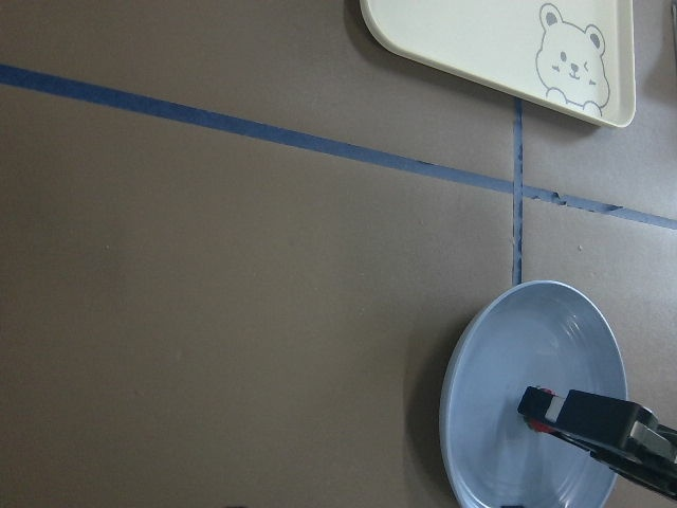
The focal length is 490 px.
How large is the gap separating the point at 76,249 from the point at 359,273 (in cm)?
16.6

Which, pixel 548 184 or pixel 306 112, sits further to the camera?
pixel 548 184

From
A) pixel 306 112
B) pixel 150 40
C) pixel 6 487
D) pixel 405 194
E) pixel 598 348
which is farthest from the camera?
pixel 598 348

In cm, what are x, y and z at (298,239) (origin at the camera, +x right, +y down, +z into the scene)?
(-2.5, -1.1, 30.7)

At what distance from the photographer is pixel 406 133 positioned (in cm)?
35.3

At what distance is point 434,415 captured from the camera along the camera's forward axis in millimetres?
348

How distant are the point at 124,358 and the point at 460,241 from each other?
243 millimetres

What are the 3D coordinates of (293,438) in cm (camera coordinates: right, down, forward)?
(-2.7, 10.9, 29.6)

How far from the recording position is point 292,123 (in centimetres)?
31.0

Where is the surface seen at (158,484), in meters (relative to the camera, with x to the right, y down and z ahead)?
(-0.095, 0.119, 0.258)

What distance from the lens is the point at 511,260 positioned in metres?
0.396

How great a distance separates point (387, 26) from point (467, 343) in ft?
0.747

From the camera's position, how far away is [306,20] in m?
0.320

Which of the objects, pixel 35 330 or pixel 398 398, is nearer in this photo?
pixel 35 330

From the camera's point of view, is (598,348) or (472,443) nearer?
(472,443)

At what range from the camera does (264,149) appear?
0.300 meters

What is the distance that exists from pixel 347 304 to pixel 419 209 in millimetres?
91

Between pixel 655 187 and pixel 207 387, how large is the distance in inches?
18.98

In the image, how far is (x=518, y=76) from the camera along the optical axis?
0.412m

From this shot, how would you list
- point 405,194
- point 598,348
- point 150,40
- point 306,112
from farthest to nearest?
point 598,348 > point 405,194 > point 306,112 > point 150,40

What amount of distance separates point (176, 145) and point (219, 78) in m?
0.050

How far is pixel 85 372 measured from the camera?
0.245 m

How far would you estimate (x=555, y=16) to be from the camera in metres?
0.443
